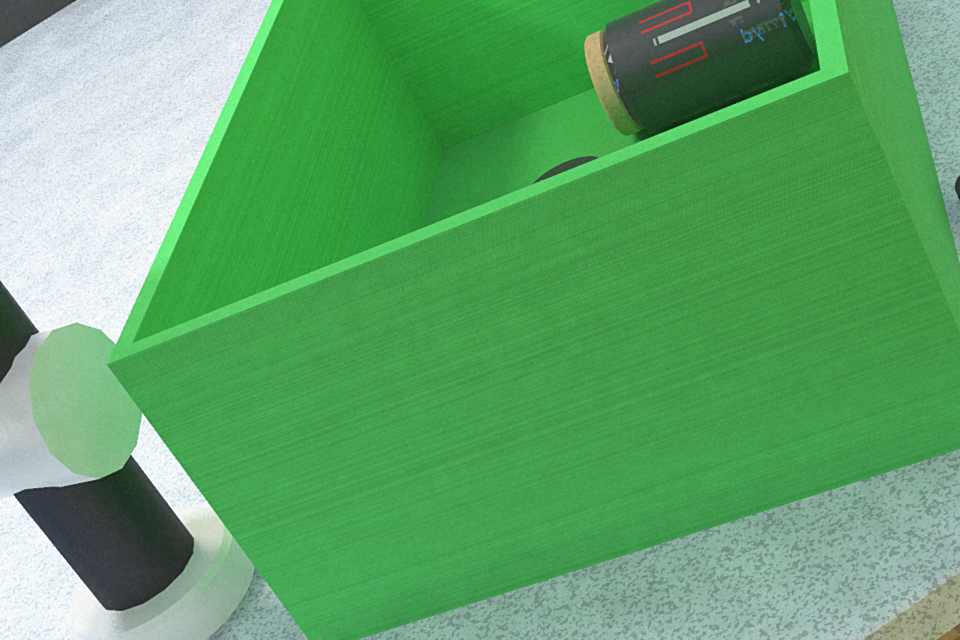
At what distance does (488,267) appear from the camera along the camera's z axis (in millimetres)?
855

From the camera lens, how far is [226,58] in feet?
6.53

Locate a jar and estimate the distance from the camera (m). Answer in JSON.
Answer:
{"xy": [694, 57], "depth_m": 1.262}

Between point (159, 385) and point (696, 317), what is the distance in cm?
27.9

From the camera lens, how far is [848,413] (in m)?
0.89

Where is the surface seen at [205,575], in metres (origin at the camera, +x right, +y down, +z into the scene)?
(-0.166, 0.154, 1.067)

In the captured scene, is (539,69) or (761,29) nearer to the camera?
(761,29)

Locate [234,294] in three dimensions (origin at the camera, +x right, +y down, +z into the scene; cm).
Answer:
(-14.5, -1.5, 104.2)

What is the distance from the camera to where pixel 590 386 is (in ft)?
2.92

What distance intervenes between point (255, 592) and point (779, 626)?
37.2 centimetres

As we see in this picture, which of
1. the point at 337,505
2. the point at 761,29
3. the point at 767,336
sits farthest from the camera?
the point at 761,29

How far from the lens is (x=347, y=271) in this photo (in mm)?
864

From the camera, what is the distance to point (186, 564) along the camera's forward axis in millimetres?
1086

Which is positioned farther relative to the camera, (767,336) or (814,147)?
(767,336)

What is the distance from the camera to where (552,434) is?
90.9 cm

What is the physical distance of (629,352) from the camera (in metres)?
0.88

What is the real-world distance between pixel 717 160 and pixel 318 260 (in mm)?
422

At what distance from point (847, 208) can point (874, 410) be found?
118 mm
